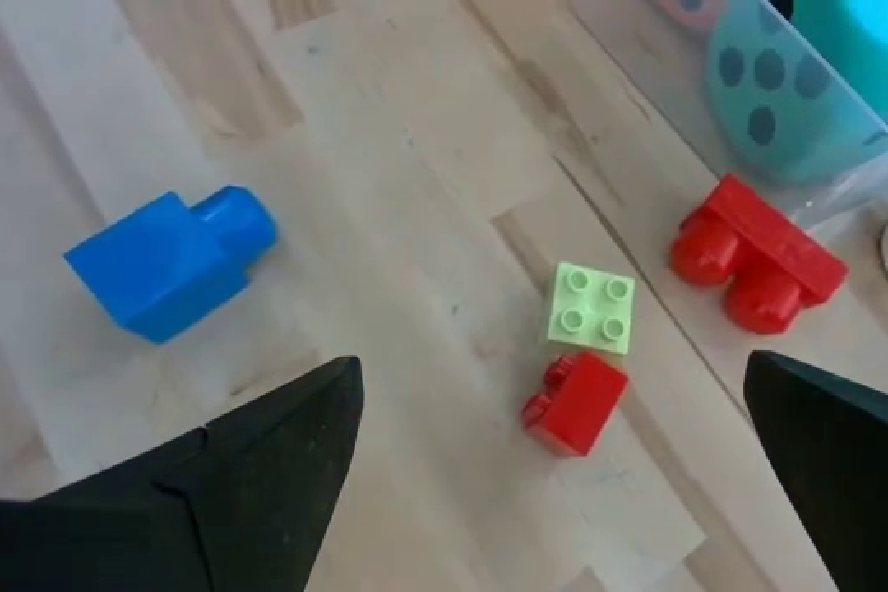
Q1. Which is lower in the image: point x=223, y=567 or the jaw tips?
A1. point x=223, y=567

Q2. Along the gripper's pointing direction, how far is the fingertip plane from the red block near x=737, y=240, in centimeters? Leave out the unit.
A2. 11.8

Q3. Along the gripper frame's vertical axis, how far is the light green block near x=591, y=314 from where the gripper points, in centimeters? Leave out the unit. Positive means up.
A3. -2.4

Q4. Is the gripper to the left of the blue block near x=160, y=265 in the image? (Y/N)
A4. N

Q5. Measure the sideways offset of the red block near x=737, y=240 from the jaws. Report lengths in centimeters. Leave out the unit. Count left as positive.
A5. -7.9

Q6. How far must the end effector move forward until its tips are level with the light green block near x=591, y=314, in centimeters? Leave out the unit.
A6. 9.4

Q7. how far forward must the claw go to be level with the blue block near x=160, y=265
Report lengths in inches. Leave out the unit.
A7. 2.8

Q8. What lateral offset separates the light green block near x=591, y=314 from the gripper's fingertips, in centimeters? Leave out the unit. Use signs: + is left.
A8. -1.7

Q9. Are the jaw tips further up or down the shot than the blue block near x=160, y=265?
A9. down

